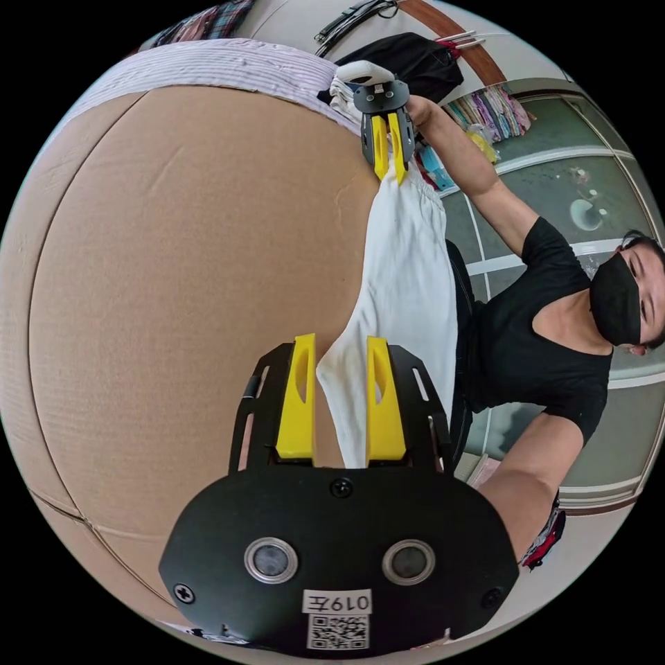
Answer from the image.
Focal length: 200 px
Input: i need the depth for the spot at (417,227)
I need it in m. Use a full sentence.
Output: The distance from the camera to the spot at (417,227) comes out to 0.360 meters.
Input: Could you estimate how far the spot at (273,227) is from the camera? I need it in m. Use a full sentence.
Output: The depth of the spot at (273,227) is 0.216 meters.
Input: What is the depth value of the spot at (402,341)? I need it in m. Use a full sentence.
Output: Seen from the camera, the spot at (402,341) lies at a depth of 0.335 meters.
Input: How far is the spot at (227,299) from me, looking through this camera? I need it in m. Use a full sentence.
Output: The depth at the spot at (227,299) is 0.184 meters.
